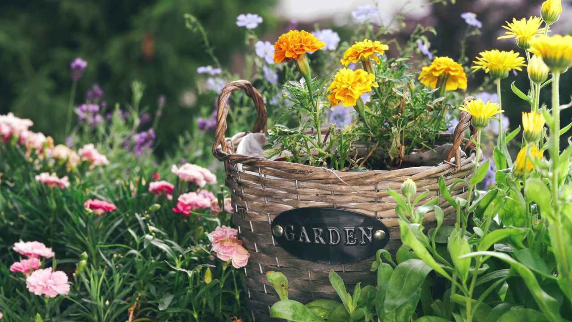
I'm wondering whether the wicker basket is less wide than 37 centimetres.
yes
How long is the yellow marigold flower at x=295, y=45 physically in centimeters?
Approximately 4.8 centimetres.
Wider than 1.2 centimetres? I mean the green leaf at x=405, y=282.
yes
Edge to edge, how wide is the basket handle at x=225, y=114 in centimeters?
Around 5.6 centimetres, I'd say.
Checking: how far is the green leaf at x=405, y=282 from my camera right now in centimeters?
That's 57.8 centimetres.
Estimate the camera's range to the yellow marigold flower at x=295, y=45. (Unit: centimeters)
Roughly 67.1 centimetres.
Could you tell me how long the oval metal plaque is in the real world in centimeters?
close to 11.1 centimetres
